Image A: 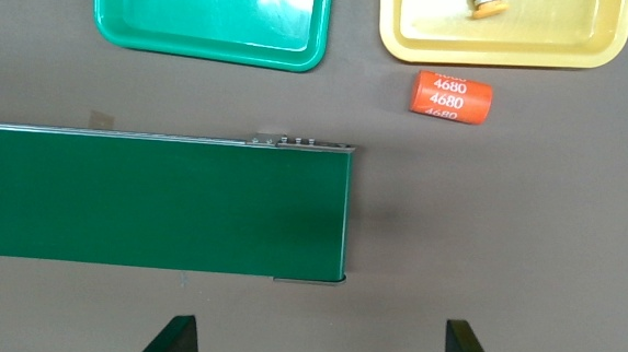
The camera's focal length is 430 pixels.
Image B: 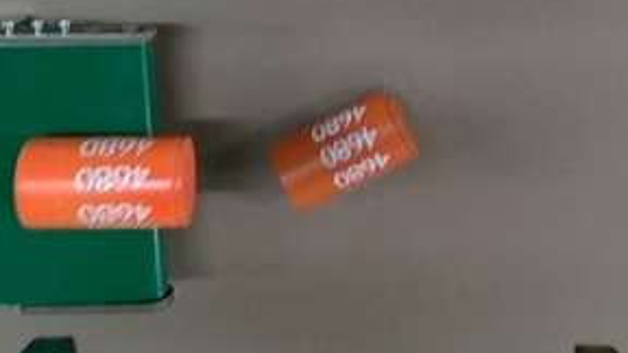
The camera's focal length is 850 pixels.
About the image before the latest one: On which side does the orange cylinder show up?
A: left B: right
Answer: B
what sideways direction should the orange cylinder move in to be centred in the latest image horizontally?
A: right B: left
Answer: A
